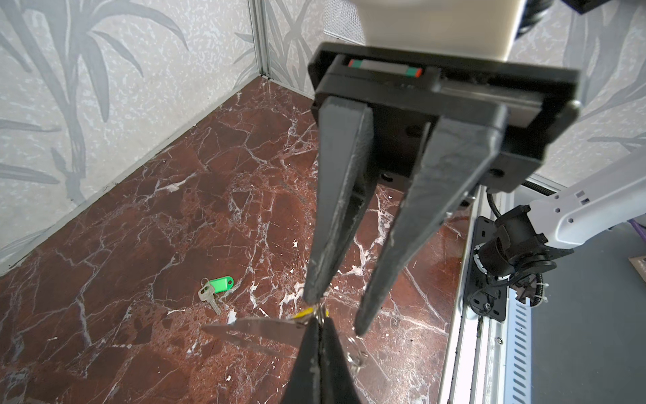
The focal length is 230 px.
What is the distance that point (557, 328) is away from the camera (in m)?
0.41

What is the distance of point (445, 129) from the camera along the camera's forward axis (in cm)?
7.9

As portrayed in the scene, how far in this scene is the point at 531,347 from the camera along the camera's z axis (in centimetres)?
39.0

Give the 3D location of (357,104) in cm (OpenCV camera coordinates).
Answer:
(1.5, -3.7, 9.2)

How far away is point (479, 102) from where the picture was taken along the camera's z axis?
3.07 inches

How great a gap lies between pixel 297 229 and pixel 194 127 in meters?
0.39

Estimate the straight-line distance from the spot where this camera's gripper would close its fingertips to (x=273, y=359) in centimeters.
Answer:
32.2

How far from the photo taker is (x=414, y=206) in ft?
0.26

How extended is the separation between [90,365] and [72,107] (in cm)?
40.4

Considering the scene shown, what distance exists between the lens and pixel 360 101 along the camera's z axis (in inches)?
3.66

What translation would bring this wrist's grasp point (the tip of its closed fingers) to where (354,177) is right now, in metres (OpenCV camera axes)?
(0.015, -0.060, 0.004)

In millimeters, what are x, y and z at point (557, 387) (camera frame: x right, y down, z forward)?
(380, 280, 365)

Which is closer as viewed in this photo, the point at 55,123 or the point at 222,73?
the point at 55,123

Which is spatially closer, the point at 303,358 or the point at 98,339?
the point at 303,358

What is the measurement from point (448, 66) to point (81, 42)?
0.58 metres

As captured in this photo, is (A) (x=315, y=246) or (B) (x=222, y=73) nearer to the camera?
(A) (x=315, y=246)

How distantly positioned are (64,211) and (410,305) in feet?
2.29

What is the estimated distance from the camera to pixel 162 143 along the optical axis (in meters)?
0.56

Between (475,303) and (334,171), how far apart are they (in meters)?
0.46

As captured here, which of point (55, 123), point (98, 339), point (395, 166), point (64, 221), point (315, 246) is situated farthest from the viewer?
point (64, 221)

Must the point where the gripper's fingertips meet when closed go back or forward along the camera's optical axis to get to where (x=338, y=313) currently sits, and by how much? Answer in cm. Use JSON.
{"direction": "forward", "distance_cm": 29.9}

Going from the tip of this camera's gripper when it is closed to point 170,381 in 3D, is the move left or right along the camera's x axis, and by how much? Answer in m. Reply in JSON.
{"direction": "left", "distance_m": 0.218}

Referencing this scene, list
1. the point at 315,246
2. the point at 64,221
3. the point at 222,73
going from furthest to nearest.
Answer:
the point at 222,73
the point at 64,221
the point at 315,246

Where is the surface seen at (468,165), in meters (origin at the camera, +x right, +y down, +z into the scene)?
(0.049, -0.011, 0.075)

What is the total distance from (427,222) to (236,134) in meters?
0.60

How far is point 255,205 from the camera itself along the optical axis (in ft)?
1.60

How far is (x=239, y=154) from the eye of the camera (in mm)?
559
